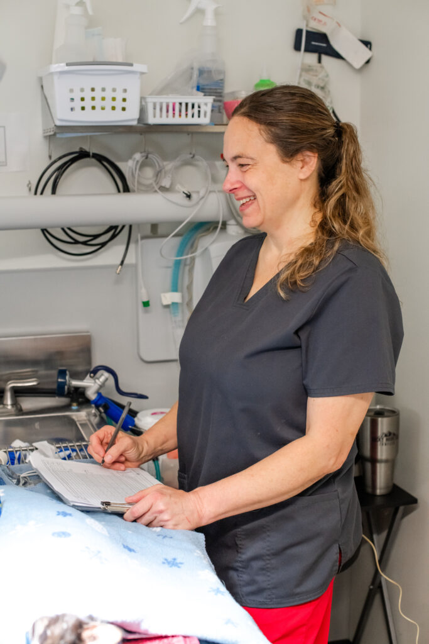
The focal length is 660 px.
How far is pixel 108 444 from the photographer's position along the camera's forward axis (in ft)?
4.24

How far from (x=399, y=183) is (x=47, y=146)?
1039mm

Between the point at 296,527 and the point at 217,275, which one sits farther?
the point at 217,275

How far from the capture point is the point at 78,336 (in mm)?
2029

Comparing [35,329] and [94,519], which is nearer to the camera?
[94,519]

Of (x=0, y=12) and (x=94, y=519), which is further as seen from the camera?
(x=0, y=12)

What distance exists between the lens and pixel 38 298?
6.60 ft

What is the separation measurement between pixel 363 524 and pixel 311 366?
120cm

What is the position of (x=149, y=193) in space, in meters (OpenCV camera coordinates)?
(-0.19, -0.37, 1.88)

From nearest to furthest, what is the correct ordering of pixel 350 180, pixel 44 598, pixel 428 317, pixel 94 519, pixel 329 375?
pixel 44 598 → pixel 94 519 → pixel 329 375 → pixel 350 180 → pixel 428 317

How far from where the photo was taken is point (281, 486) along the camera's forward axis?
1.08 meters

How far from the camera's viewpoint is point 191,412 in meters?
1.29

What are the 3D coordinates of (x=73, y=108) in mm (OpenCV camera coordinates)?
(-353, -536, 1646)

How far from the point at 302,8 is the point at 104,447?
1520 mm

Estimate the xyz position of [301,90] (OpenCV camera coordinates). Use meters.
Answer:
(0.17, -0.44, 1.25)

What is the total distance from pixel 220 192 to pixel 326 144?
2.31 ft

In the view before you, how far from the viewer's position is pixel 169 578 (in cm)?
80

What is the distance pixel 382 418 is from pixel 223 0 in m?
1.33

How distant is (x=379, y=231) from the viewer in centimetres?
200

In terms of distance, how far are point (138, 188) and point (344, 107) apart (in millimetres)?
740

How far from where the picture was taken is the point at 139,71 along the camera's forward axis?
1.63 meters

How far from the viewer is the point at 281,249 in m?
1.29

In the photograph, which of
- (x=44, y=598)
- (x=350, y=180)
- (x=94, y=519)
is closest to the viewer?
(x=44, y=598)
